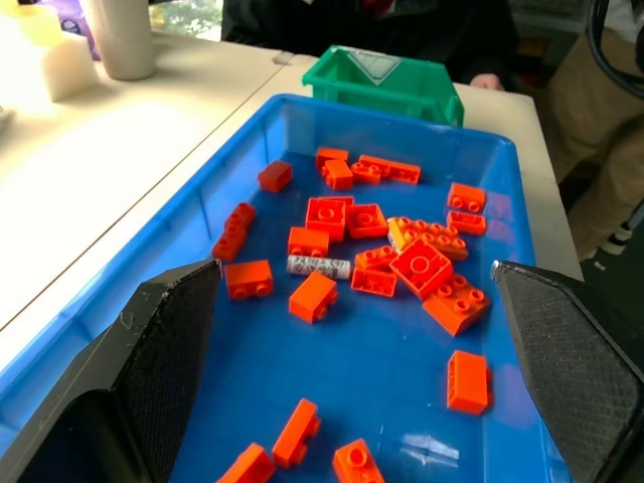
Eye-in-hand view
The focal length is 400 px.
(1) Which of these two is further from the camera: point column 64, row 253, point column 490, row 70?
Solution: Point column 490, row 70.
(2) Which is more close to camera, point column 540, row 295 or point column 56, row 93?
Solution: Point column 540, row 295.
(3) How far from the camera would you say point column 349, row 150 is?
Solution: 0.394 m.
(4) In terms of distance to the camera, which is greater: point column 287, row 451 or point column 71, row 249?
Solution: Point column 71, row 249.
